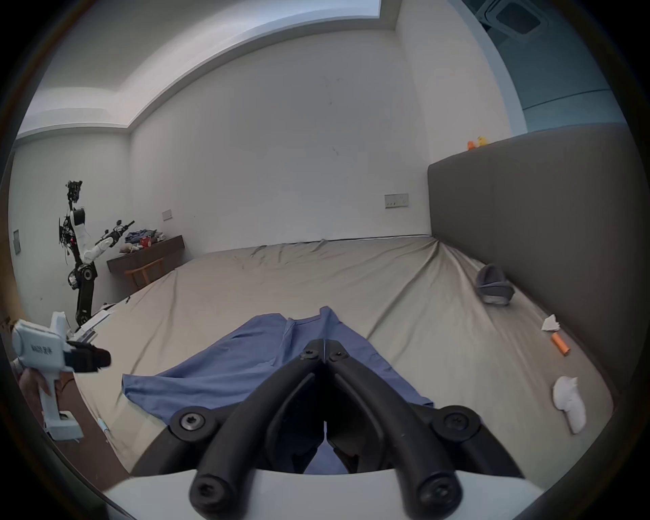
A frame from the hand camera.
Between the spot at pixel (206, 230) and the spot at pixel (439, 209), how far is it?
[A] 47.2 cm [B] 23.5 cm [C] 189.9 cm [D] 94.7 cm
C

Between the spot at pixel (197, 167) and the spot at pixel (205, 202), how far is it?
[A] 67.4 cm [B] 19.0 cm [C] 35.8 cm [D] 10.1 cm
C

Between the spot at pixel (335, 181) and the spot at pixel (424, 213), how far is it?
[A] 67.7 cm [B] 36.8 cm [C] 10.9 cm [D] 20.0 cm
A

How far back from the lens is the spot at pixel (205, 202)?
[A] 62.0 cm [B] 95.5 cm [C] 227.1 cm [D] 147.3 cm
D

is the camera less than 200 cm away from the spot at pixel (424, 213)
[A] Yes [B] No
A

